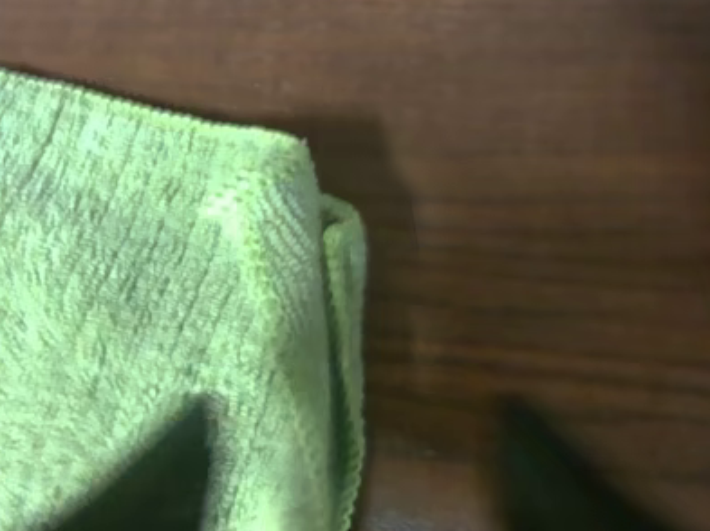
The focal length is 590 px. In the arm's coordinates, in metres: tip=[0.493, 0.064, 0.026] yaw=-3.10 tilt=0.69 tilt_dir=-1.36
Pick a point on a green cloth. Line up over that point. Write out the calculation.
Green cloth: at (69, 255)
Spot straight below the gripper: (359, 428)
Offset right in the picture ~ -0.072 m
Offset up in the picture ~ 0.037 m
Picture right, in the arm's axes = (cos(yaw), sin(yaw)) = (cos(-3.10), sin(-3.10)) = (-0.999, -0.042)
Picture up, in the arm's axes = (-sin(yaw), cos(yaw)) = (0.042, -0.999)
Move = offset right * picture right + offset up * picture up = -0.072 * (-0.999, -0.042) + 0.037 * (0.042, -0.999) = (0.073, -0.034) m
Target = tip + move = (0.493, 0.064) + (0.073, -0.034) = (0.566, 0.030) m
Length of the move = sqrt(0.073**2 + (-0.034)**2) = 0.081 m
Lined up before moving (within 0.02 m)? 0.081 >= 0.02, so no
